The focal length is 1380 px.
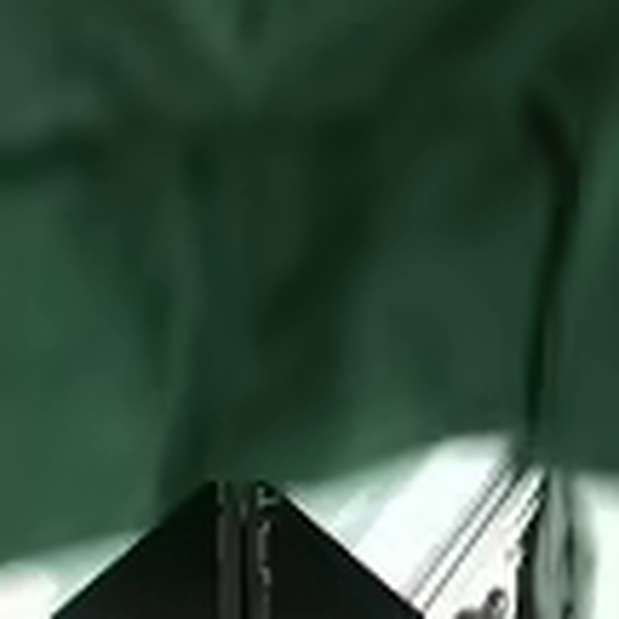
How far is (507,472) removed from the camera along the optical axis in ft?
1.929

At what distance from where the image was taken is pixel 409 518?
1.649 feet

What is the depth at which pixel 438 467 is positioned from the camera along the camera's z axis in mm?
520

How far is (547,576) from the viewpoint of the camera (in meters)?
0.645

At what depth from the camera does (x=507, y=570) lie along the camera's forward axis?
61.3 cm
